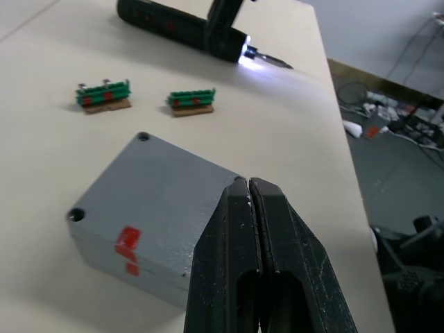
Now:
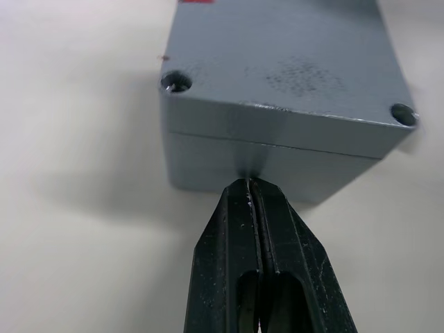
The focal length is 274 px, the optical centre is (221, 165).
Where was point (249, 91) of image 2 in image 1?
[139, 219]
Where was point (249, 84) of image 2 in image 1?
[139, 214]
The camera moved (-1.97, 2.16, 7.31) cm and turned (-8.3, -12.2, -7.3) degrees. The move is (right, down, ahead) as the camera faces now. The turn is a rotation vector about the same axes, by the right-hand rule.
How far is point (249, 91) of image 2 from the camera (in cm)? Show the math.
In image 1: (139, 219)
Lens distortion: small
Without the rotation = (139, 219) rotated by (8.3, 12.2, 7.3) degrees = (197, 171)
Shift in y = 171 - 91 = 80 px
Pixels from centre = 171 - 165 = 6 px
Depth = (focal length × move down - pixels from centre × move ahead) / shift = (274 × 2.16 - 6 × 7.31) / 80 = (591.84 - 43.86) / 80 = 547.98 / 80 = 6.8 cm
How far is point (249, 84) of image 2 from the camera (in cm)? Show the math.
In image 1: (139, 214)
Lens distortion: small
Without the rotation = (139, 214) rotated by (8.3, 12.2, 7.3) degrees = (197, 166)
Shift in y = 166 - 84 = 82 px
Pixels from centre = 166 - 165 = 1 px
Depth = (focal length × move down - pixels from centre × move ahead) / shift = (274 × 2.16 - 1 × 7.31) / 82 = (591.84 - 7.31) / 82 = 584.53 / 82 = 7.1 cm
